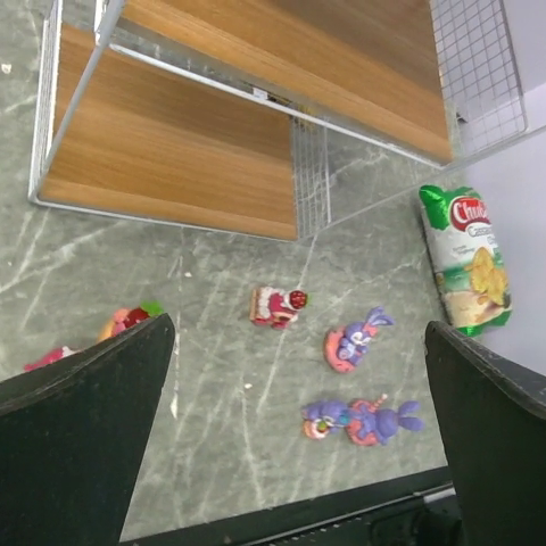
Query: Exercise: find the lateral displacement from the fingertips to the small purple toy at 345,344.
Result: right by 4.2 centimeters
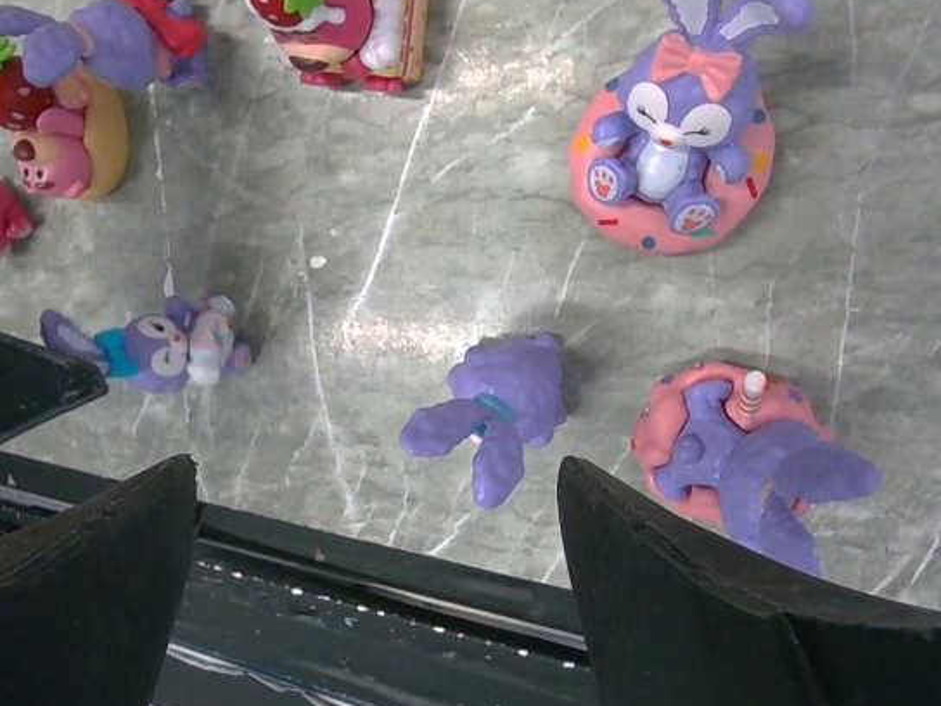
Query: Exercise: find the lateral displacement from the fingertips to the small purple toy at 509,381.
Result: right by 4.0 centimeters
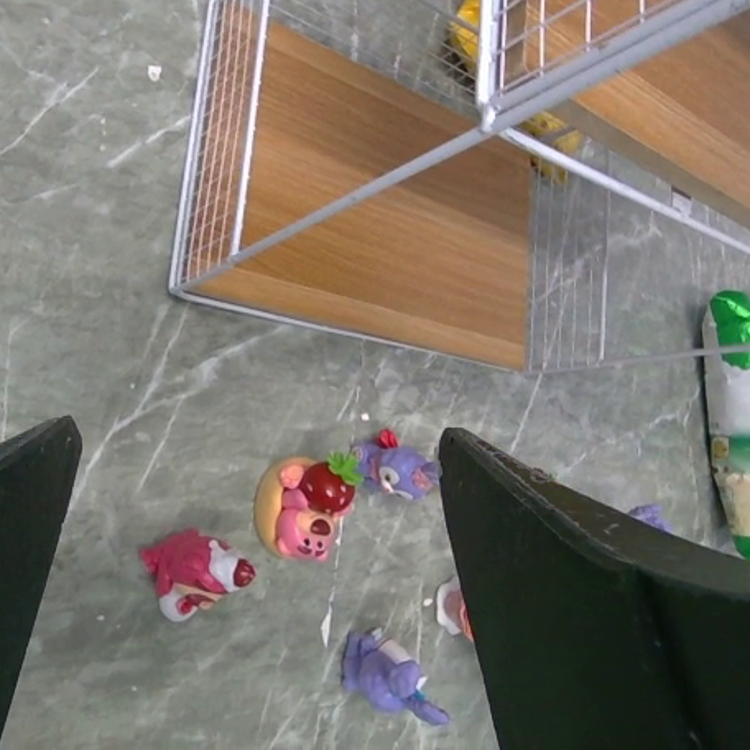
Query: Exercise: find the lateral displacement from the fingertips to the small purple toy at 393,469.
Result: right by 7.4 centimeters
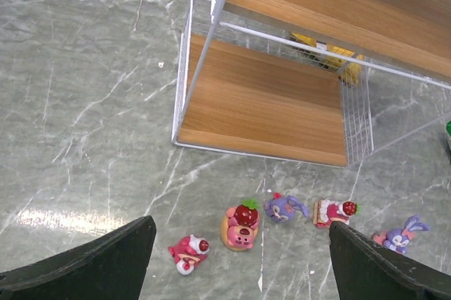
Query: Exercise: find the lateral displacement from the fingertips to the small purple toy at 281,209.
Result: right by 4.3 centimeters
